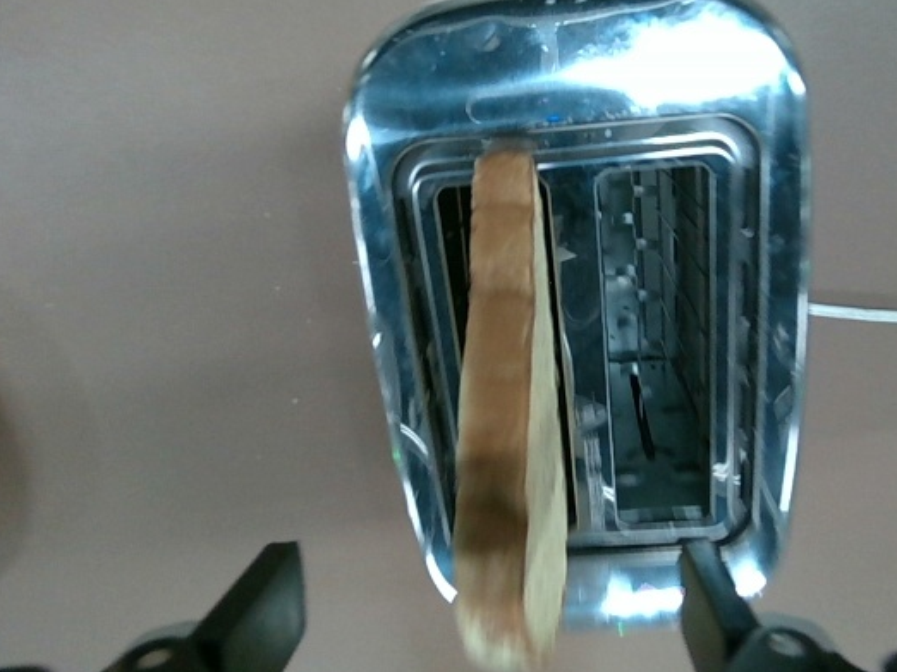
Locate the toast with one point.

(504,396)

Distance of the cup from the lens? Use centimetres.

Not found

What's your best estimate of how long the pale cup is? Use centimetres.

Can't see any pale cup

